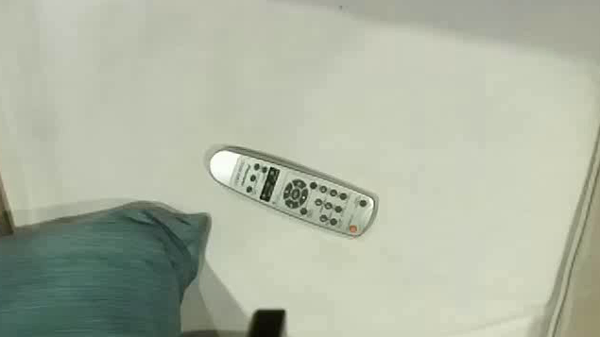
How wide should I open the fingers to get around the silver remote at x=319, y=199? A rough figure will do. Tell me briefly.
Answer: About 5 centimeters across.
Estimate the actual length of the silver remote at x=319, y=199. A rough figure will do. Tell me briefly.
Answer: I'd put the silver remote at x=319, y=199 at 17 centimeters.
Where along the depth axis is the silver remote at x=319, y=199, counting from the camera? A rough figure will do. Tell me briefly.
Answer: Looks like 69 centimeters.
